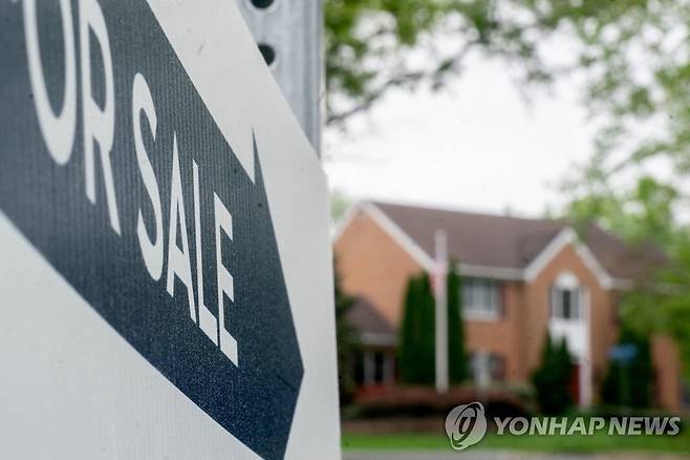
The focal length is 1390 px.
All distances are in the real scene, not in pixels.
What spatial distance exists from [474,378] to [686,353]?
1990 centimetres

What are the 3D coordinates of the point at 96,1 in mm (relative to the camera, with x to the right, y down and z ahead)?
(-202, -186, 1138)

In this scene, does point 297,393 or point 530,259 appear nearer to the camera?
point 297,393

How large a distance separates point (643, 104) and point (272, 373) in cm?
1141

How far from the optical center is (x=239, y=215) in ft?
5.49

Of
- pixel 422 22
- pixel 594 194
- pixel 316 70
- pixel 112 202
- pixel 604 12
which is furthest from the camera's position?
pixel 594 194

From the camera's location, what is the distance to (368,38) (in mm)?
11789

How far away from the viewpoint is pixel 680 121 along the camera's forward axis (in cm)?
1781

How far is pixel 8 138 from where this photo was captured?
3.11 feet

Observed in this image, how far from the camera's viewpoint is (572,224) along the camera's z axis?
21.5m

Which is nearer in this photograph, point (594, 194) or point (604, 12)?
point (604, 12)

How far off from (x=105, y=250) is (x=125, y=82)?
0.17 m

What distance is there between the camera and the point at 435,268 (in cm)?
3600

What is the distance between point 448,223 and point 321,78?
142ft

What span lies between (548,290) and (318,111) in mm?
45295

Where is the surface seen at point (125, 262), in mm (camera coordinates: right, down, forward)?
(-183, 27, 1160)

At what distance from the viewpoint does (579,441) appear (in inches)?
1089

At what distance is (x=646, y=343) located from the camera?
46.2 metres

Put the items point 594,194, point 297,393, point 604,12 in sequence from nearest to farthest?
point 297,393 → point 604,12 → point 594,194

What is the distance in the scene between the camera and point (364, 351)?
4553cm

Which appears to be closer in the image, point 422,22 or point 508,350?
point 422,22

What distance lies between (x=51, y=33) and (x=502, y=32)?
31.2 ft

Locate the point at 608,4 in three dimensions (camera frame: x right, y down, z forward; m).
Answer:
(1.61, -1.38, 8.52)
